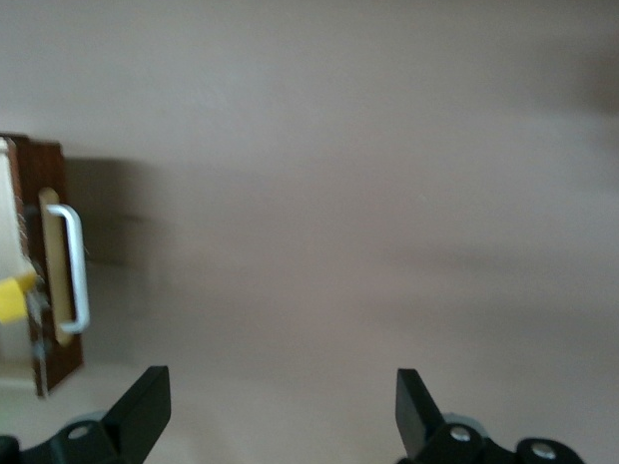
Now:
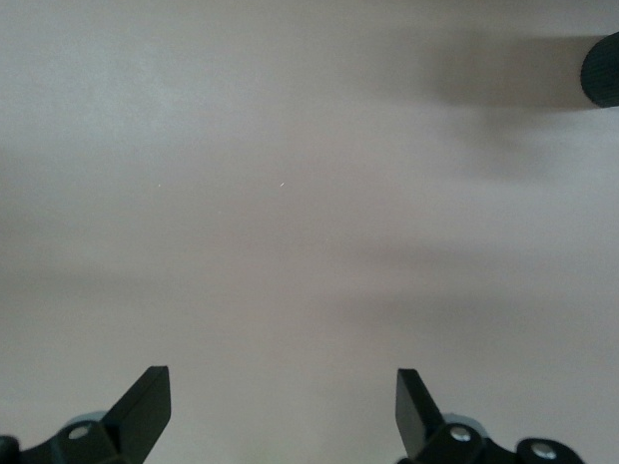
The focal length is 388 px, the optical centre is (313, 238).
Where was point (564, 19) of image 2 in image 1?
out of view
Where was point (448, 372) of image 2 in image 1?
[586, 389]
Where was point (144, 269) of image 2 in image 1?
[284, 271]
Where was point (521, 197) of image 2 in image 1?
out of view
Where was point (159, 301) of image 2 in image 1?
[296, 302]
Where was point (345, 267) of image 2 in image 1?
[481, 276]
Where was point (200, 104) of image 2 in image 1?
[346, 116]
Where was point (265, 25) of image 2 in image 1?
[413, 38]
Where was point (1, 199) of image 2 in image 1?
[165, 204]
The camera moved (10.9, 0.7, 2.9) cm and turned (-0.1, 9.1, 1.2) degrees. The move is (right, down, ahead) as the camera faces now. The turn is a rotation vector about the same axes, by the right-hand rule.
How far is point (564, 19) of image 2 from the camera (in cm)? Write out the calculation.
Same point in image 1: out of view, so can't triangulate
Depth by eye ≈ 51.8 cm
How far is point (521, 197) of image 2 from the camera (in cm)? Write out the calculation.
Same point in image 1: out of view, so can't triangulate
Depth by eye ≈ 56.8 cm
